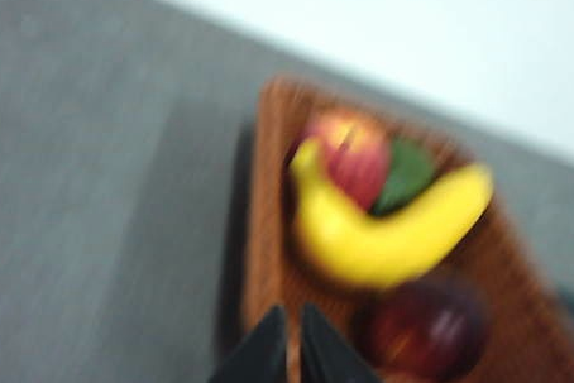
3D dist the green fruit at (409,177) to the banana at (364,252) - 0.109 metres.
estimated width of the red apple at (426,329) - 0.061 metres.
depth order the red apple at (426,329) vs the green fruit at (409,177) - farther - The green fruit.
